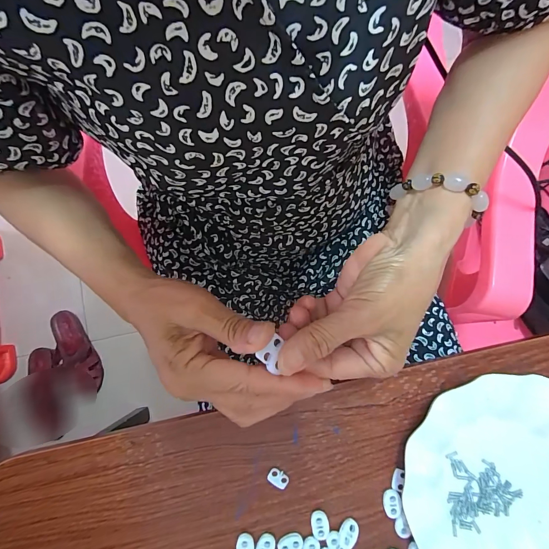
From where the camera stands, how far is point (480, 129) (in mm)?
217

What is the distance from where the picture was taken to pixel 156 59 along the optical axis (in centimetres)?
16.1

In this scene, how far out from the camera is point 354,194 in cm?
36.7

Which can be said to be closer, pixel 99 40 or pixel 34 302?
pixel 99 40

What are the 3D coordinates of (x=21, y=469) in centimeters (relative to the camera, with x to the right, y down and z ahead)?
(-23.0, 17.7, 29.2)

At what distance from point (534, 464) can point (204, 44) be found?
41.8 cm

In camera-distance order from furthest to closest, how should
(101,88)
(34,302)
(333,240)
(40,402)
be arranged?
1. (34,302)
2. (40,402)
3. (333,240)
4. (101,88)

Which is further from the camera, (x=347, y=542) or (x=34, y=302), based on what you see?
(x=34, y=302)

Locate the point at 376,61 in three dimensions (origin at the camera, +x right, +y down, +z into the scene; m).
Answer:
(0.055, -0.116, 0.170)

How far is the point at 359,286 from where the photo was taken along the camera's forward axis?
0.612 feet

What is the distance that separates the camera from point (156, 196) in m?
0.35

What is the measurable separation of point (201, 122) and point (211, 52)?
0.04 metres

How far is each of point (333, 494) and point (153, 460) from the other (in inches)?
6.63

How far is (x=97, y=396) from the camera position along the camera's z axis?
0.78m

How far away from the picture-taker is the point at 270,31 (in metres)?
0.15

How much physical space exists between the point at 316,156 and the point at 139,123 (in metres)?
0.11

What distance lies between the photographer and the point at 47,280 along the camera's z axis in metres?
0.93

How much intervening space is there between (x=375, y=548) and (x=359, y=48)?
0.38m

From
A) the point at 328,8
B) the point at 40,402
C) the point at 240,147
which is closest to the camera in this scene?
the point at 328,8

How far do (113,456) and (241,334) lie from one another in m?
0.21

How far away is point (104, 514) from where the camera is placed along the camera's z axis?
287 millimetres

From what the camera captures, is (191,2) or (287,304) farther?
(287,304)

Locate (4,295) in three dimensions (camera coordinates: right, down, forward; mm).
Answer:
(-718, 54, 859)
